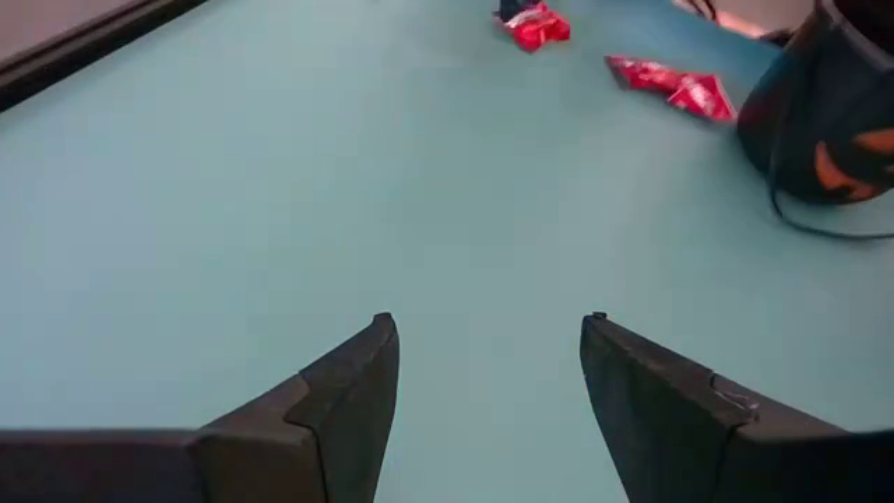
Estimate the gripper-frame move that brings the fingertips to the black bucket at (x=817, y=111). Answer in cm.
In the gripper's frame, the offset from the fingertips to the black bucket at (x=817, y=111) is 29.5 cm right, 4.2 cm up and 29.7 cm forward.
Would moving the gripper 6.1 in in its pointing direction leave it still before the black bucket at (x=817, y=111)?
Yes
